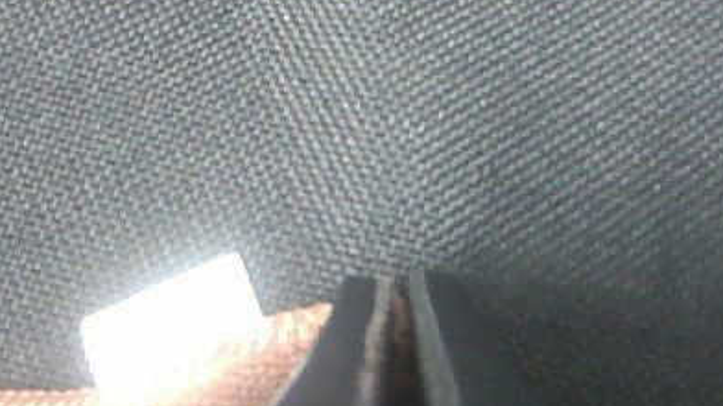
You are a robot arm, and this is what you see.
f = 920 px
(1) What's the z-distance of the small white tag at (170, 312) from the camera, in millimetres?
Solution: 127 mm.
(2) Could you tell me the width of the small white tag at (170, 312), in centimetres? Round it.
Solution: 1 cm.
